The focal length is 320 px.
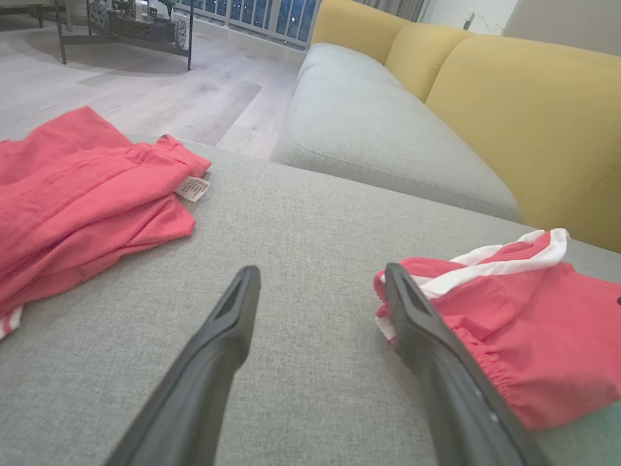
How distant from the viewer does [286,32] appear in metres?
3.472

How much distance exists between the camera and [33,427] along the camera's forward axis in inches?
5.49

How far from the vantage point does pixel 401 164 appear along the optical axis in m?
0.640

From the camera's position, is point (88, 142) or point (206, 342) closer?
point (206, 342)

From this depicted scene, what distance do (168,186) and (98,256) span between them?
8.0 cm

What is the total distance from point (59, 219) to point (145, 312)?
0.075 meters

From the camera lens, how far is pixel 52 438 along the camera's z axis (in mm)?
138

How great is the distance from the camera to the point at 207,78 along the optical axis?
2.057 metres

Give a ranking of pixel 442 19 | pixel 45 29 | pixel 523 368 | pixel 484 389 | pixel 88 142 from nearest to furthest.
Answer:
pixel 484 389, pixel 523 368, pixel 88 142, pixel 45 29, pixel 442 19

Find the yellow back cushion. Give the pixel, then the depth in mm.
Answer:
[553,117], 718 mm

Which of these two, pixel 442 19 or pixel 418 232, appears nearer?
pixel 418 232

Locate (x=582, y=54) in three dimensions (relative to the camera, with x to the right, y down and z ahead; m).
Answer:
(0.653, -0.431, 0.725)

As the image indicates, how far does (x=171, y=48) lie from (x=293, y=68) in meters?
1.302

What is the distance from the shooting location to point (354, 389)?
186 millimetres

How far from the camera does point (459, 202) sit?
644mm

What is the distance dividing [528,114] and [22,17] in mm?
3133

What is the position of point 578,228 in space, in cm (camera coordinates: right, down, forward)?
(56.5, -1.0, 63.4)

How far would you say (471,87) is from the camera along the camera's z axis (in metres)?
1.134
